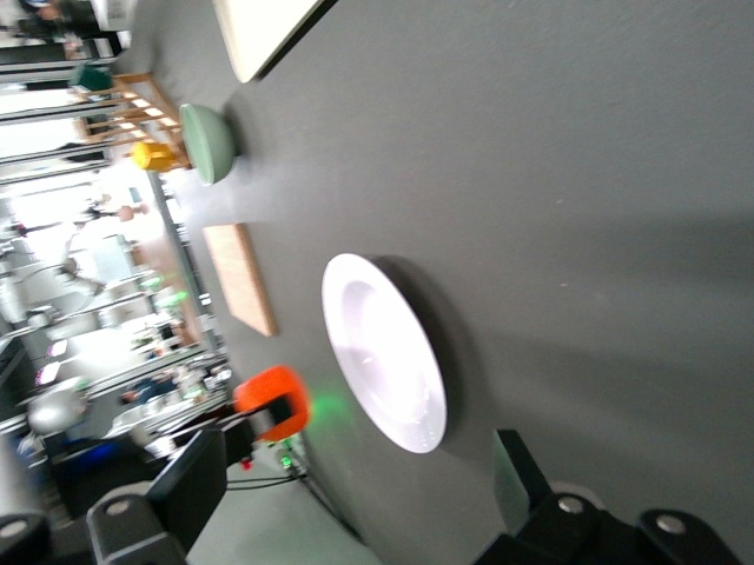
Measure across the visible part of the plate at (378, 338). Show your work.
Physical span ≈ 21.3 cm
Opposite edges: (339, 255), (429, 451)
Span in the image = √((429 − 339)² + (451 − 255)²) = 216 px
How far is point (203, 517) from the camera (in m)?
0.135
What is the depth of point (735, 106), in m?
0.183
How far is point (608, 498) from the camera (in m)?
0.309
